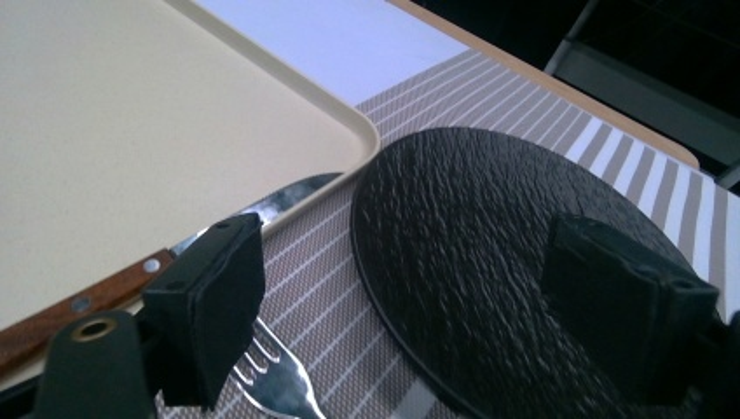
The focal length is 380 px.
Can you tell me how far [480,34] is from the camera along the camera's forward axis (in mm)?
1638

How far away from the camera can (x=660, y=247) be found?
0.806 feet

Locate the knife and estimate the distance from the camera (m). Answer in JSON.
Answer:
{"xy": [105, 292], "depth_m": 0.148}

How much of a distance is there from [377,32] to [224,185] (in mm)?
273

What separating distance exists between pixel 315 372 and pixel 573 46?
65.49 inches

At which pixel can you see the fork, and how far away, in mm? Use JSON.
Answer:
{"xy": [280, 381], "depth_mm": 154}

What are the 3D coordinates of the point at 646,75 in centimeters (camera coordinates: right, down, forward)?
(104.3, -50.2, 141.6)

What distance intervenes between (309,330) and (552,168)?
0.681ft

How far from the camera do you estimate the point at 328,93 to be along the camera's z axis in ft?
0.906

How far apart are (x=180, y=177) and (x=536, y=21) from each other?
5.429 feet

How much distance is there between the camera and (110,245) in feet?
0.569

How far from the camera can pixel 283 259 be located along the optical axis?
193mm

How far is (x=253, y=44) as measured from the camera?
0.298 meters

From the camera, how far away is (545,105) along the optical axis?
1.260 feet

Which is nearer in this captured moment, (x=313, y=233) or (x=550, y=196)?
(x=313, y=233)

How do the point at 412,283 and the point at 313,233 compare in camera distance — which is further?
the point at 313,233

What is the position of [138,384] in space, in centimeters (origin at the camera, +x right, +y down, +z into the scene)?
(-2.9, 2.2, 4.8)

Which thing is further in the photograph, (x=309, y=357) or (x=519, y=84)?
(x=519, y=84)

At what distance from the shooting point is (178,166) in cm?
21.4
